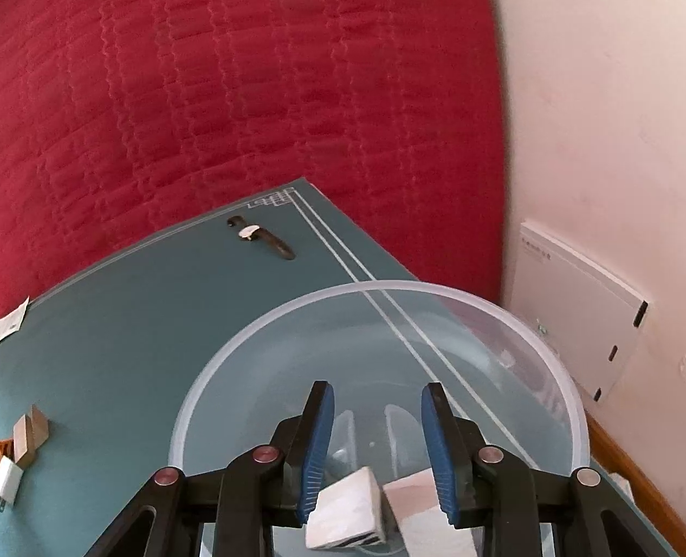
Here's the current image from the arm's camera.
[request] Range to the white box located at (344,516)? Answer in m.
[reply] It's roughly 0.114 m from the lens.
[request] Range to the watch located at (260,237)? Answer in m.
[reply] It's roughly 0.426 m from the lens.
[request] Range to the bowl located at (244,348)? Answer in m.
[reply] It's roughly 0.218 m from the lens.
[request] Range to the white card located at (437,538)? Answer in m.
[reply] It's roughly 0.109 m from the lens.
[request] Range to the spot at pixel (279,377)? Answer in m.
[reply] It's roughly 0.225 m from the lens.
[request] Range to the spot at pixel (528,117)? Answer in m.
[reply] It's roughly 0.627 m from the lens.
